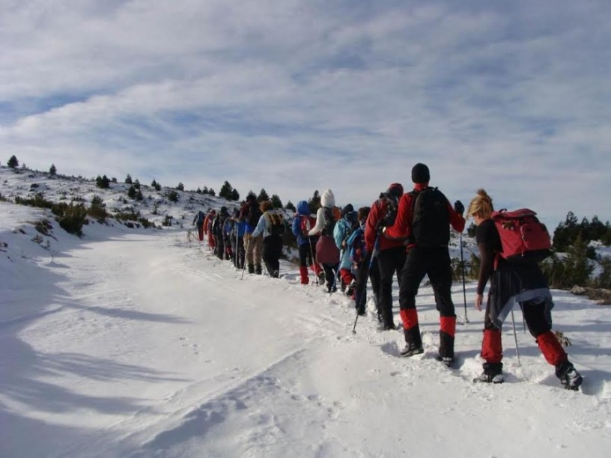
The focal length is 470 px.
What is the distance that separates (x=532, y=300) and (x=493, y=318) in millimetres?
365

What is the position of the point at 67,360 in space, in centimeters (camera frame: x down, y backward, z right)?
(137, -487, -248)

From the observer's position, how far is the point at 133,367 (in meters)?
4.77

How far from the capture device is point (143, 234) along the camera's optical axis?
24.3 metres

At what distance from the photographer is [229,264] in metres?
13.2

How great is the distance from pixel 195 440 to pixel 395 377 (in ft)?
6.76

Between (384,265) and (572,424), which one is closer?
(572,424)

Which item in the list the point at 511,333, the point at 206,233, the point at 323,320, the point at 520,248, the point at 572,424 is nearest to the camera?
the point at 572,424

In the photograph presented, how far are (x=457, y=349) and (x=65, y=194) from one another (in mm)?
35212

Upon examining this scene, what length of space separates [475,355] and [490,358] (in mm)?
642

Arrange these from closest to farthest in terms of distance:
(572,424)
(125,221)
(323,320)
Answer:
(572,424)
(323,320)
(125,221)

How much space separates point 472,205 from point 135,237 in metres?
20.0

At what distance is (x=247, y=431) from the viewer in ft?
10.9

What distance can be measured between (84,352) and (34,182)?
38.0 m

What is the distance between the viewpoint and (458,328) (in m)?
6.03

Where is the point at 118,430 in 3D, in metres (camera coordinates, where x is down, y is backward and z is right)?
(1.42, -3.29, -1.31)

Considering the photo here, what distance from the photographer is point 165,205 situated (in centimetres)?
3810

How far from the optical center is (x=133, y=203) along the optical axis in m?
35.9

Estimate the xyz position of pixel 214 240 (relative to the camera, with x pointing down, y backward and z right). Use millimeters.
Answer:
(403, -16206, -3146)

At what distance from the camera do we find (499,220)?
4.27 m

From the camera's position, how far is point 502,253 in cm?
433

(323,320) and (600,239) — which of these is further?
(600,239)

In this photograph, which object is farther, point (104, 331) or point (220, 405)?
point (104, 331)
